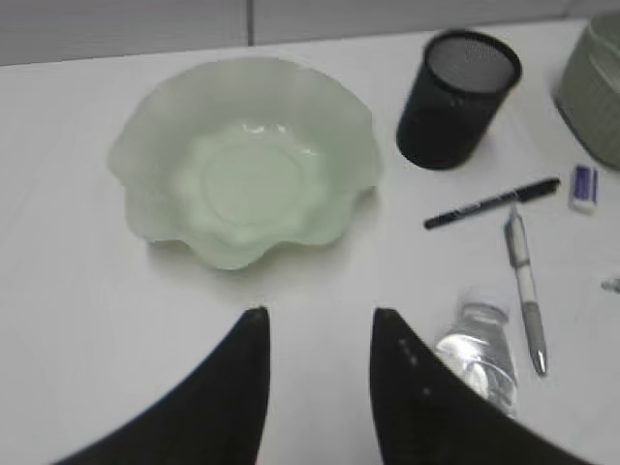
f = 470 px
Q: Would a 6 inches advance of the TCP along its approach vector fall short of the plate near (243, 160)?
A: Yes
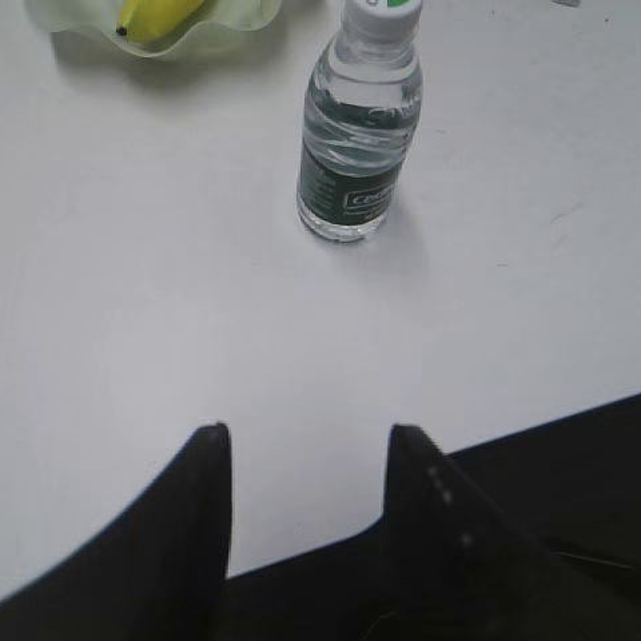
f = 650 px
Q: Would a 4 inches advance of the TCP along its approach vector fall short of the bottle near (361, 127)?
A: Yes
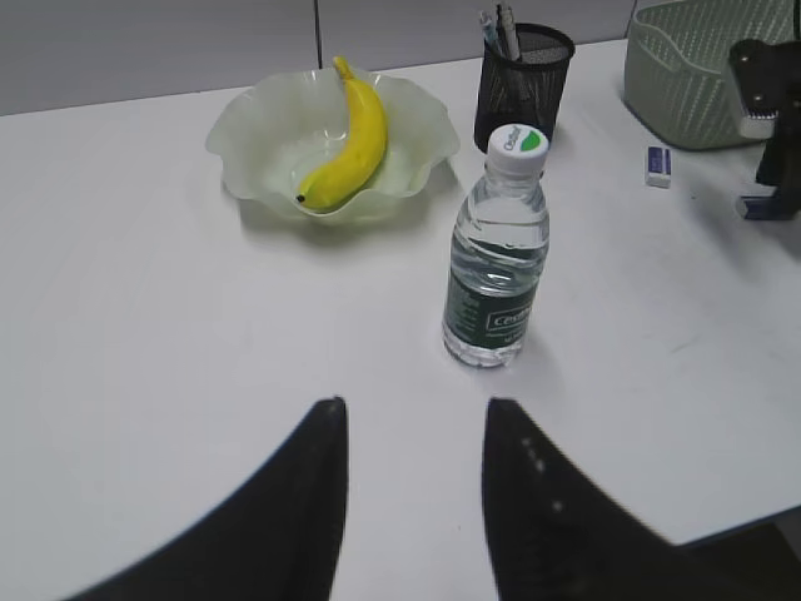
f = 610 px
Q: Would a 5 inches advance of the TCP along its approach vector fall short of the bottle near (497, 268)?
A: Yes
